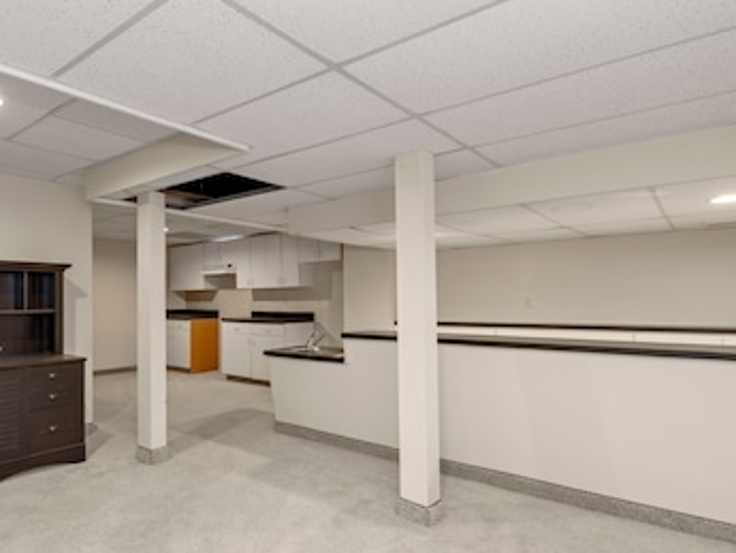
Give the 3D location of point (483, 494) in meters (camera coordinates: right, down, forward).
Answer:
(0.74, 1.52, 3.53)

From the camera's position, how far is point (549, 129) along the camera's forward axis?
3.04 m

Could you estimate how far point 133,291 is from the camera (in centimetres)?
798

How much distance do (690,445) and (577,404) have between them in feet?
1.94

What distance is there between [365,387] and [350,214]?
61.6 inches

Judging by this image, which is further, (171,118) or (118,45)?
(171,118)

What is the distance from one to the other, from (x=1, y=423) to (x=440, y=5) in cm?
366

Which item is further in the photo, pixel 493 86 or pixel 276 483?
pixel 276 483

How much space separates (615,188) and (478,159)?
834mm

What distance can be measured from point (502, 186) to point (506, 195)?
0.07m

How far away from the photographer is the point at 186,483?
328 centimetres

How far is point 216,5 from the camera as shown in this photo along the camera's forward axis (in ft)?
5.31

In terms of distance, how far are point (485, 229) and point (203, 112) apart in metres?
3.37

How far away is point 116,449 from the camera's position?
12.9 ft

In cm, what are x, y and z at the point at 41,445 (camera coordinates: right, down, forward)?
(-249, 129, 327)

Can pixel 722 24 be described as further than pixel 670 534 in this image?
No

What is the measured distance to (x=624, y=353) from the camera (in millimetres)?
3429

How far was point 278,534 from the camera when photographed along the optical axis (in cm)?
264

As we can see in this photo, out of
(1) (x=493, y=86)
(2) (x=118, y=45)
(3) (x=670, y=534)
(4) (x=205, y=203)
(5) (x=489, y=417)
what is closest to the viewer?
(2) (x=118, y=45)

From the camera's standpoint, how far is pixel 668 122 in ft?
10.1

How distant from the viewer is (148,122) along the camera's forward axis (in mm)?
2712

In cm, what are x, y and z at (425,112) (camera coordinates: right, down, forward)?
(24, -80, 264)

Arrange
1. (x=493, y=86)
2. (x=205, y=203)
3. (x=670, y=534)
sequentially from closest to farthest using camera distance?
1. (x=493, y=86)
2. (x=670, y=534)
3. (x=205, y=203)
